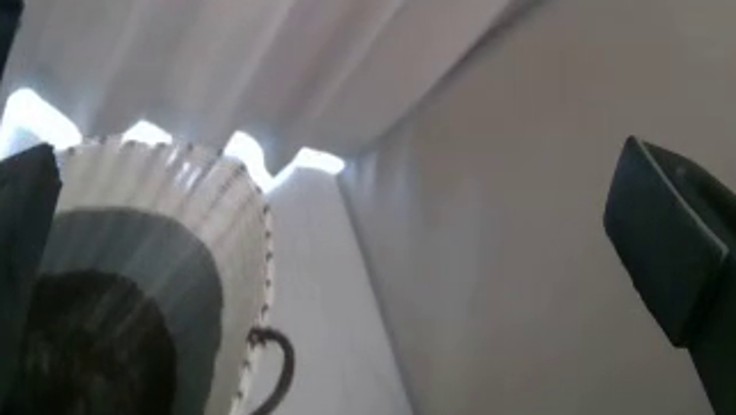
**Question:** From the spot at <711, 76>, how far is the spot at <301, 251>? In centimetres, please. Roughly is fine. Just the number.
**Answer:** 80

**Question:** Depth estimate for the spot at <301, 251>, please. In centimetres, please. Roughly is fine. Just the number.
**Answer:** 153

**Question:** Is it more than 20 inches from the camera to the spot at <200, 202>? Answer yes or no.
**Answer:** yes

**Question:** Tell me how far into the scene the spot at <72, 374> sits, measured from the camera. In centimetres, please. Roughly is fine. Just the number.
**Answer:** 109

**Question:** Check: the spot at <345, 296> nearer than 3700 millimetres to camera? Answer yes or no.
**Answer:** yes

